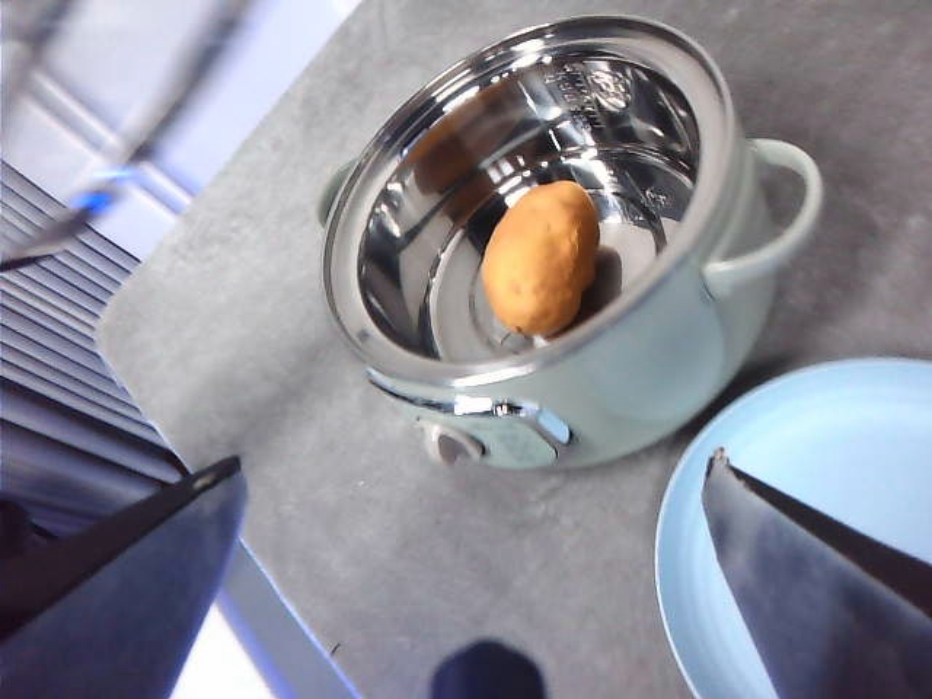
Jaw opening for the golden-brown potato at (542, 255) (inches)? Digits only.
2.5

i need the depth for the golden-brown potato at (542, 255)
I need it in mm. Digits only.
360

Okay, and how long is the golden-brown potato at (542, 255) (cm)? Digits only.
9.4

